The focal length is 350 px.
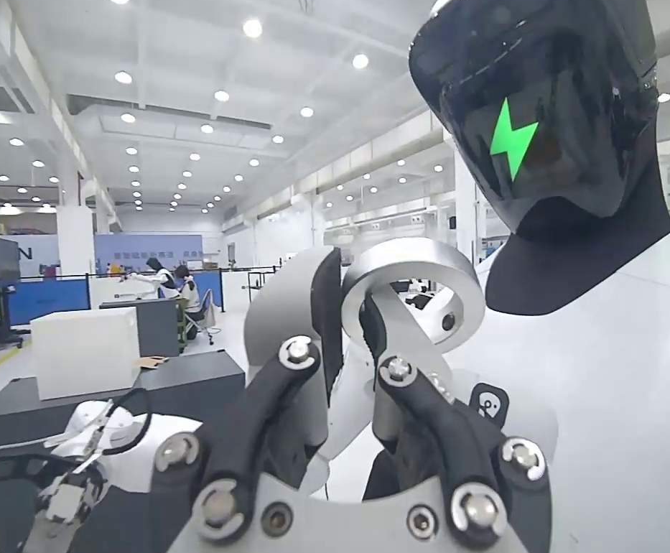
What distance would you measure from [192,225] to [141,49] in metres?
3.645

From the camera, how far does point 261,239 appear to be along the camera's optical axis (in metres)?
7.632

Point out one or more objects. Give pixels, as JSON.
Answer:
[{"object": "metal ring", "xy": [403, 255]}]

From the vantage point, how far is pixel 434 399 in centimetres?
7.9

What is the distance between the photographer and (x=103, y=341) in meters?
1.086

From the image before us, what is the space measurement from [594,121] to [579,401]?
0.634ft

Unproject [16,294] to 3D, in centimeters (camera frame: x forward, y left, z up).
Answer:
(563.8, 531.0, -29.0)

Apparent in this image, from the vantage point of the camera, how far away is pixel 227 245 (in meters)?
7.651

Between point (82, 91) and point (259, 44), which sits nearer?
point (259, 44)

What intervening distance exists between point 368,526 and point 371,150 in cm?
774.9

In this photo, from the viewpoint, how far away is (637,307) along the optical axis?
0.220 metres

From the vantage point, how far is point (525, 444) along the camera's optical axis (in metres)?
0.073

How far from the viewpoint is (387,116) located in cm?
653.3

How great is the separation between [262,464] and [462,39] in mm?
299

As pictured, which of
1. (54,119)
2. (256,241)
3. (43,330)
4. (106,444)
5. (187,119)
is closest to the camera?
(106,444)

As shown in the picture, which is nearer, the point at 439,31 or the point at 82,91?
the point at 439,31

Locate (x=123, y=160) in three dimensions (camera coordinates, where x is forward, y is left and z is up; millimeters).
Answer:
(7118, 4360, 2393)

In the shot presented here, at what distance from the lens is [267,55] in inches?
194.13
